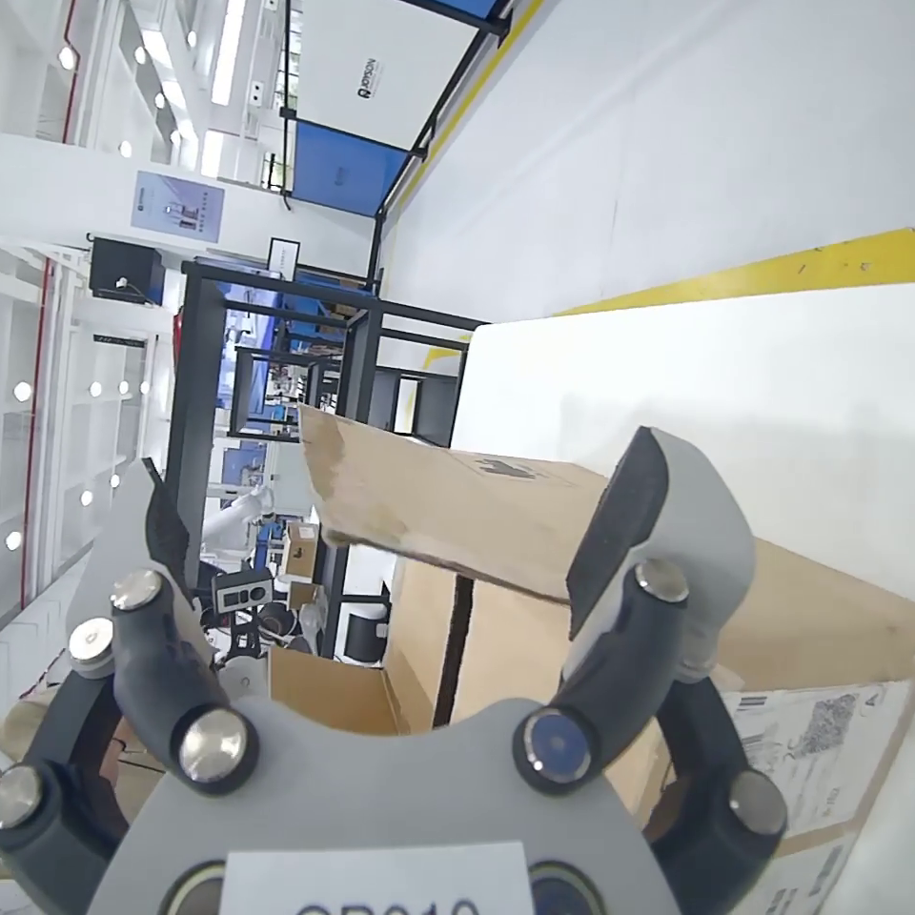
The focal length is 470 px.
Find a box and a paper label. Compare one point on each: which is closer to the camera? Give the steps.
Box: pixel (800, 717), depth ≈ 14.5 cm
Paper label: pixel (470, 878), depth ≈ 4.8 cm
Depths: 4.8 < 14.5
Answer: paper label
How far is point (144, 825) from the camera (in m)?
0.052
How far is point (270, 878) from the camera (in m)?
0.048
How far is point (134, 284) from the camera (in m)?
3.407
